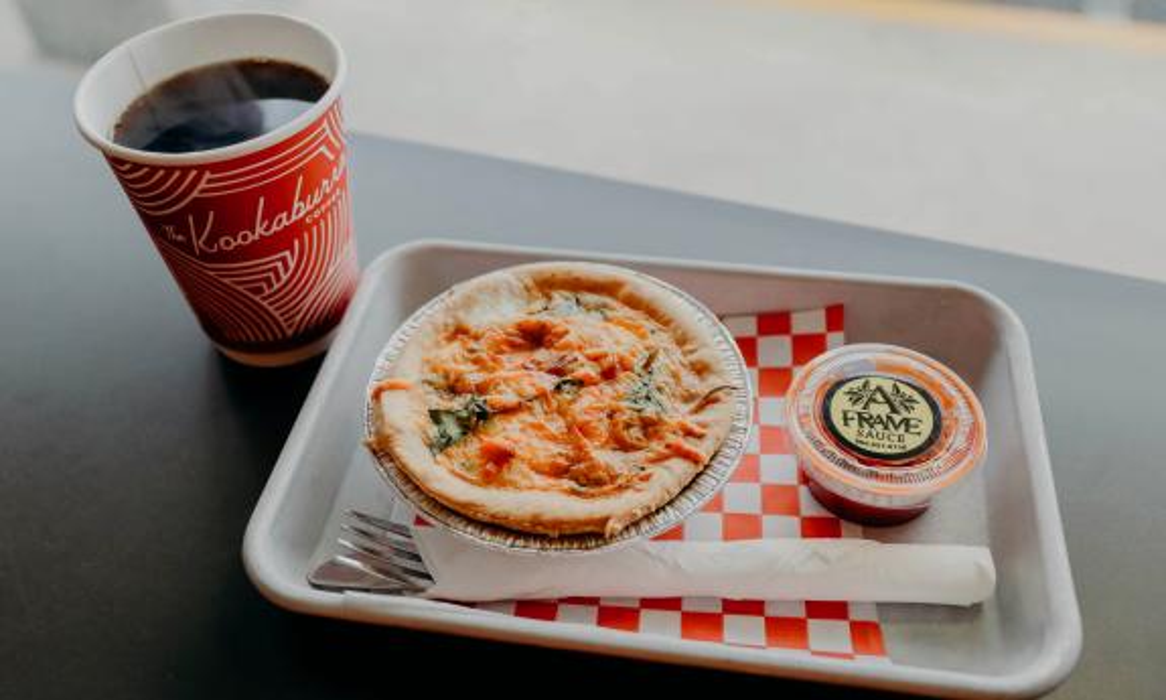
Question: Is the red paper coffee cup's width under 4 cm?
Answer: no

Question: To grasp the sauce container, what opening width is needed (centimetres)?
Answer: 6.6 cm

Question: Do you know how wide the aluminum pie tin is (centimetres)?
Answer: 11.7 cm

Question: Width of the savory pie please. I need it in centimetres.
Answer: 12.0 cm

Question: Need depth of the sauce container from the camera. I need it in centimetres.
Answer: 47.6 cm

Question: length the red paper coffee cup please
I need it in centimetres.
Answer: 12.1 cm

